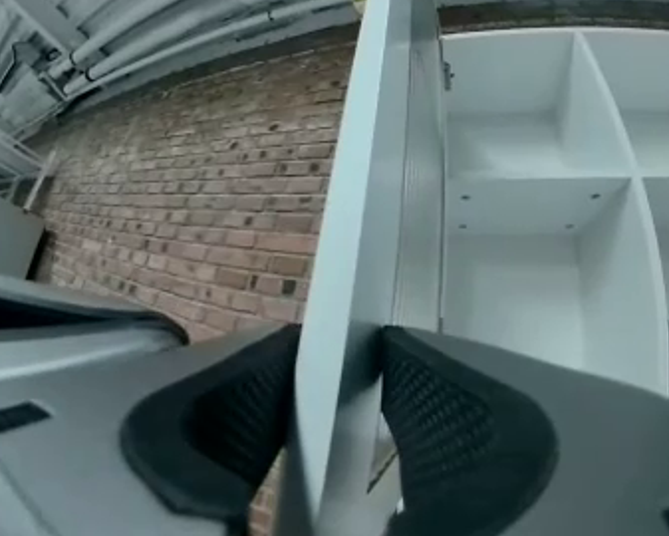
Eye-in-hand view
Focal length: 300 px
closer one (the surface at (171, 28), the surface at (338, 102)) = surface at (338, 102)
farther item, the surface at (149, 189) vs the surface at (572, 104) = surface at (149, 189)
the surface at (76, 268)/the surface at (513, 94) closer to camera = surface at (513, 94)
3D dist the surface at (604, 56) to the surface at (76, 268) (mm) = 1970
